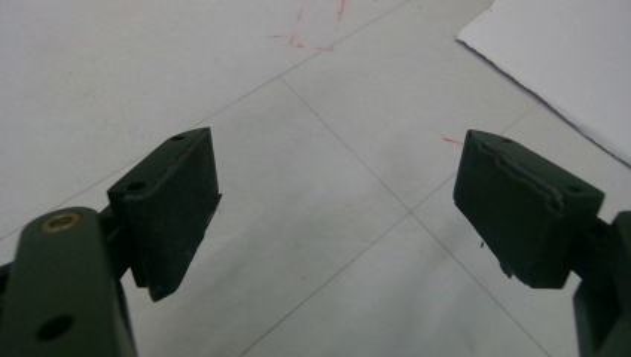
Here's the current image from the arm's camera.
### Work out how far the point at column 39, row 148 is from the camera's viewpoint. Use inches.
Roughly 5.7 in

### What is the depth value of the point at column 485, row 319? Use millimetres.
Roughly 118 mm

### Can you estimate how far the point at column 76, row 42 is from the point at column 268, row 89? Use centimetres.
Roughly 11.0 cm

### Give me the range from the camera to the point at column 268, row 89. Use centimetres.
Roughly 16.0 cm

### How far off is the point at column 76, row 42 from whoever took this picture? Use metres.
Roughly 0.172 m

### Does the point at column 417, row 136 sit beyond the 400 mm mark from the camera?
Nope

